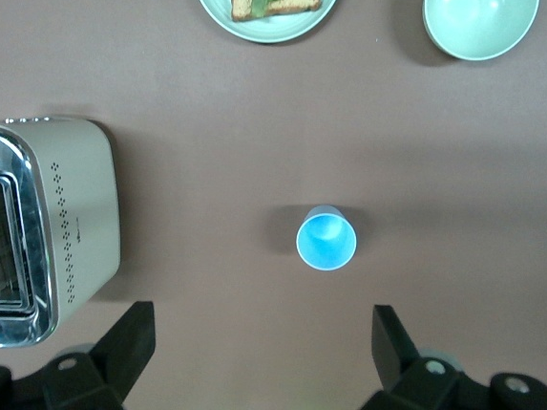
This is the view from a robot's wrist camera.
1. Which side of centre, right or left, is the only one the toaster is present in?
Left.
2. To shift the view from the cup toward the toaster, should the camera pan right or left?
Left.
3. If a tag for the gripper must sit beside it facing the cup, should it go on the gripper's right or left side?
Right.
